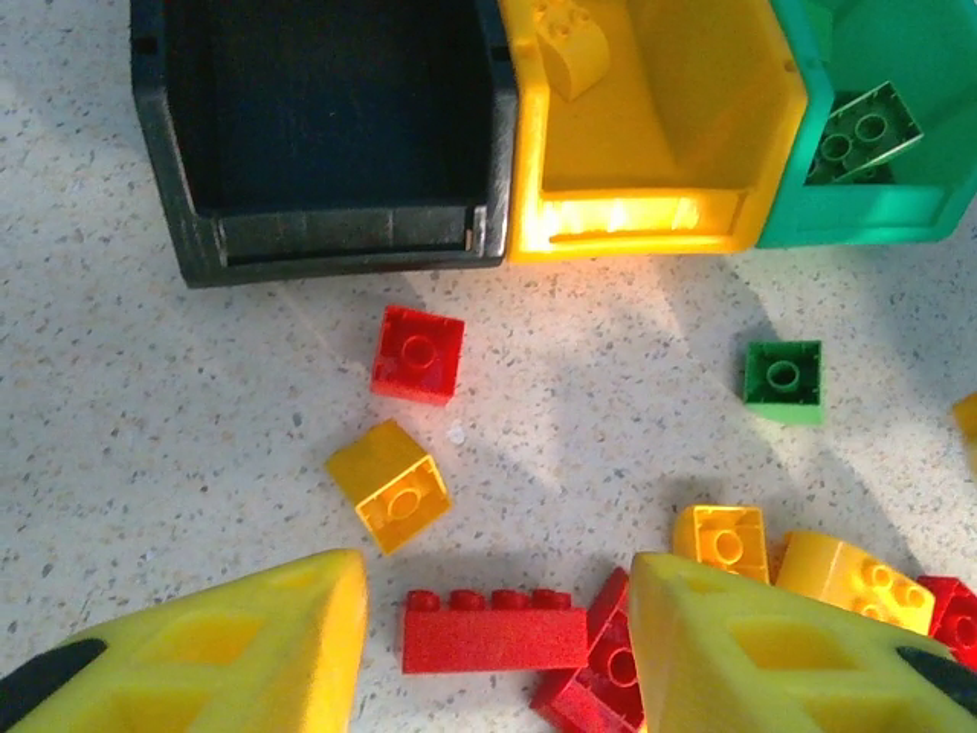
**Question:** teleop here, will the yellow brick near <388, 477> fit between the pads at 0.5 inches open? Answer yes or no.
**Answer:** no

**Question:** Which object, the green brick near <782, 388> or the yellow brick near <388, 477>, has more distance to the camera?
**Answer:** the green brick

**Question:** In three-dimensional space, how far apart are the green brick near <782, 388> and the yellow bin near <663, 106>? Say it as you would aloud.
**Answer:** six inches

